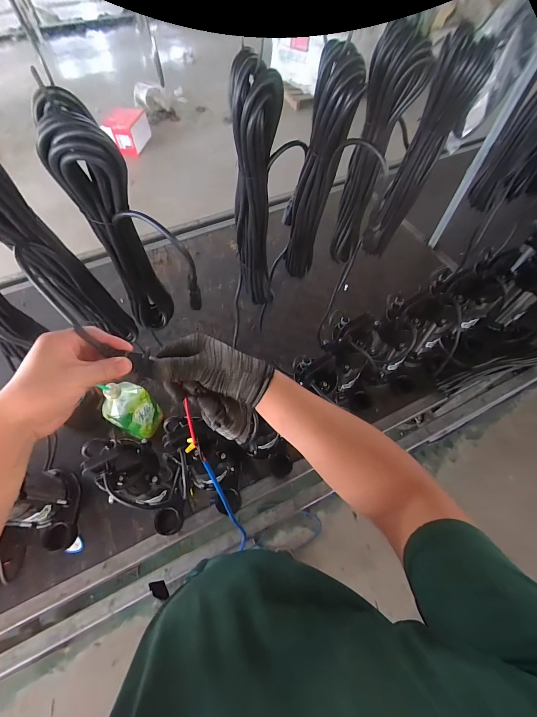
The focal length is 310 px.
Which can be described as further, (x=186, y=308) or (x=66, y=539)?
(x=186, y=308)

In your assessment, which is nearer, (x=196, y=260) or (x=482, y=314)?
(x=482, y=314)

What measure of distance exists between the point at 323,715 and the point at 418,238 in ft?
4.70

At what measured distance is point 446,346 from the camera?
92.1cm

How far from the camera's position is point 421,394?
0.84 meters

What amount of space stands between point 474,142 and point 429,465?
55.59 inches

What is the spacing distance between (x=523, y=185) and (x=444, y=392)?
1.814ft

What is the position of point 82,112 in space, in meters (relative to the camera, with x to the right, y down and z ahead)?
(-0.177, -0.234, 0.294)

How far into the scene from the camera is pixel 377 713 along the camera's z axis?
192mm

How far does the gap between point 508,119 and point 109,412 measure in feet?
4.06

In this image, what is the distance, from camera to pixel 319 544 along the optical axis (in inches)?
55.92

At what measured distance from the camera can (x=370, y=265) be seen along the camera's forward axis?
1110 mm

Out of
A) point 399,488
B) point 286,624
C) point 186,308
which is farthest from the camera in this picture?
point 186,308

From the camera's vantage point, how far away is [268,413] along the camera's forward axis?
16.80 inches

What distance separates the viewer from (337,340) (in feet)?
2.12

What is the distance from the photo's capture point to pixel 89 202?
341mm

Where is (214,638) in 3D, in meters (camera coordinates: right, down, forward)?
(-0.054, 0.276, 0.304)

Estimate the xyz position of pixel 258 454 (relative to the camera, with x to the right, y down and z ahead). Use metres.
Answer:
(-0.023, 0.227, 0.728)

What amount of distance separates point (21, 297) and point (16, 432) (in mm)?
995

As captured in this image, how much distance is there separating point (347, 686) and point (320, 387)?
0.42 meters

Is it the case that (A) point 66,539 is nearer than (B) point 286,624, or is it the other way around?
(B) point 286,624

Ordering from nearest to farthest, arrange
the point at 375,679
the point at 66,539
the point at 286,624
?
the point at 375,679 < the point at 286,624 < the point at 66,539

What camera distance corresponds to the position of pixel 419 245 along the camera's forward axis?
1285 millimetres
